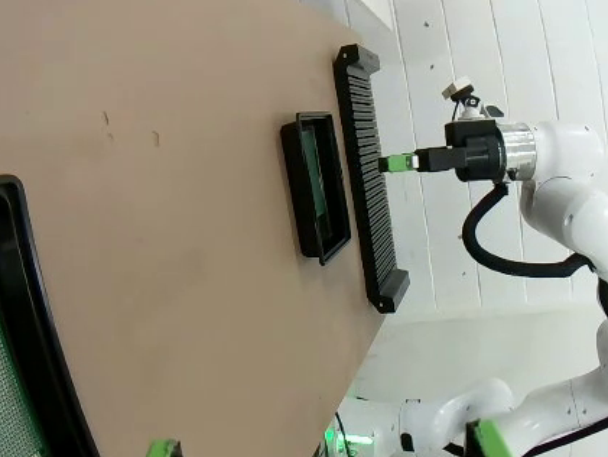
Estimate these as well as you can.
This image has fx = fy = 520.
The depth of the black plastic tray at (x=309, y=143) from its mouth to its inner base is 2.2 cm.
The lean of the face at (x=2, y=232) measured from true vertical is 5 deg.
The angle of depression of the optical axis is 21 deg.
